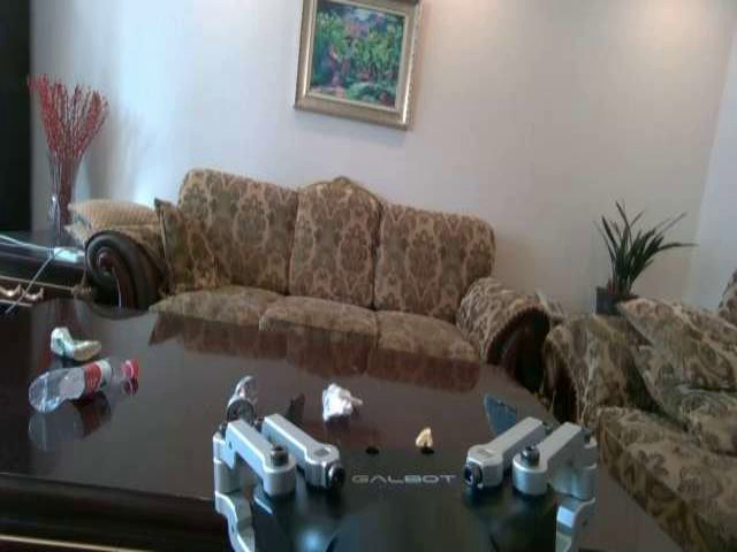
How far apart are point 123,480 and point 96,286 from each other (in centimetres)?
155.6

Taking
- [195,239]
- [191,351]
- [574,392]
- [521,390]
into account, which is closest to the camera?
[191,351]

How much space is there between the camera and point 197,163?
2637 mm

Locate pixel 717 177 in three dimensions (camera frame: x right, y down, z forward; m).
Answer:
(2.457, -0.557, 2.645)

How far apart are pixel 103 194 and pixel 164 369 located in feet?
7.376

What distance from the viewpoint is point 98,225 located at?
2.085 metres

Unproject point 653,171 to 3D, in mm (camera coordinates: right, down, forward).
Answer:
(2038, -599, 2692)

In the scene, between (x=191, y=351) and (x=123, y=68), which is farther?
(x=123, y=68)

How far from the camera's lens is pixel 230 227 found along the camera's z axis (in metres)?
2.355

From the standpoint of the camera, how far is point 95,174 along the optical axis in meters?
2.637

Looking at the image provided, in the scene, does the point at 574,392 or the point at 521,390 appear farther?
the point at 574,392

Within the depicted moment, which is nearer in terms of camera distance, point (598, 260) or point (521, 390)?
point (521, 390)

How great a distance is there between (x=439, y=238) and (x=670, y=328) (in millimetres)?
1261

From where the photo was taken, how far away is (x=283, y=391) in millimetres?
974

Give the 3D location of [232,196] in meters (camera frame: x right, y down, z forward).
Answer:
(-0.888, -0.411, 2.372)

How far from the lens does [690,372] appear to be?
1.283 m

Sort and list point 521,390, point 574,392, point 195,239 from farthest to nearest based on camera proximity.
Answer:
point 195,239
point 574,392
point 521,390

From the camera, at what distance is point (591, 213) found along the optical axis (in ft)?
8.879

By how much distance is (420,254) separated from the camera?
2381 mm

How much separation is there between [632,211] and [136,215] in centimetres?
336.6

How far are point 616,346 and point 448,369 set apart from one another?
74.6 cm

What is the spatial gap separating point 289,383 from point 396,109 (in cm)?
198.6

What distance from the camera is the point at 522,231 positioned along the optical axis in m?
2.708
